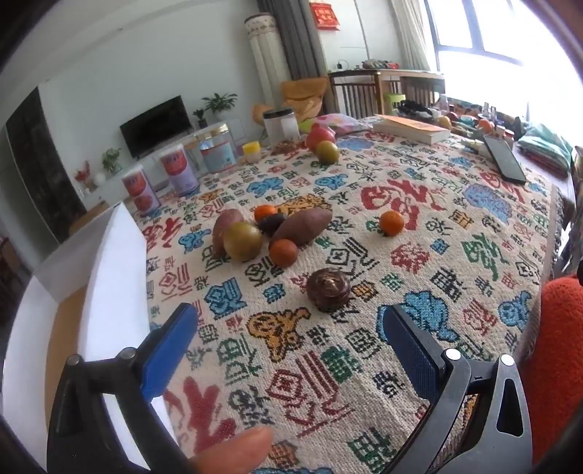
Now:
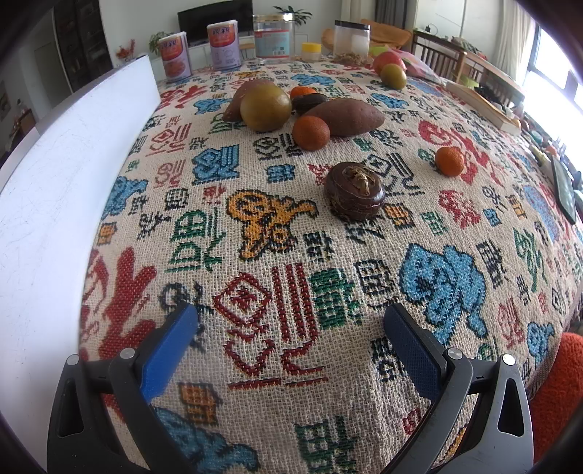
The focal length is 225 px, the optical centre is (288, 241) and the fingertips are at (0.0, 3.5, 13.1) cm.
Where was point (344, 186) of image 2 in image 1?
[320, 292]
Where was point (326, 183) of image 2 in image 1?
[308, 290]
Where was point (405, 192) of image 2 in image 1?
[365, 269]
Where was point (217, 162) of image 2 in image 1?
[225, 297]
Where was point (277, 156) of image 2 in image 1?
[267, 280]
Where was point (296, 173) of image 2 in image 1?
[285, 290]
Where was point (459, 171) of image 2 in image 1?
[402, 225]
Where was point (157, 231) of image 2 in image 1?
[205, 360]
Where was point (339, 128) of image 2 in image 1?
[302, 238]
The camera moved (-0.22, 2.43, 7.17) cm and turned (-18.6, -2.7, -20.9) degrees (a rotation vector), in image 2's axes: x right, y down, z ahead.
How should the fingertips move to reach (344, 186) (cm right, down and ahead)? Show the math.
Same point in image 1: (320, 292)
Lens distortion: too large to triangulate
Depth: about 13.2 cm
Right of the camera = (x - centre x) * depth / focal length = (344 - 288) * 13.2 / 225 = 3.3 cm
Down from the camera = (y - centre y) * depth / focal length = (186 - 241) * 13.2 / 225 = -3.2 cm
Offset = (right, down, depth) - fingertips = (3.3, -3.2, 13.2) - (0.0, 3.5, 13.1) = (3.3, -6.7, 0.1) cm
Is that point where the fingertips would close? no
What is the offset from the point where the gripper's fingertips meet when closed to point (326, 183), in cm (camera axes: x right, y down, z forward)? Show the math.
Same point in image 1: (308, 290)
Lens distortion: too large to triangulate
Depth: about 14.4 cm
Right of the camera = (x - centre x) * depth / focal length = (326 - 288) * 14.4 / 225 = 2.4 cm
Down from the camera = (y - centre y) * depth / focal length = (183 - 241) * 14.4 / 225 = -3.7 cm
Offset = (right, down, depth) - fingertips = (2.4, -3.7, 14.4) - (0.0, 3.5, 13.1) = (2.4, -7.2, 1.3) cm
Is that point where the fingertips would close? no
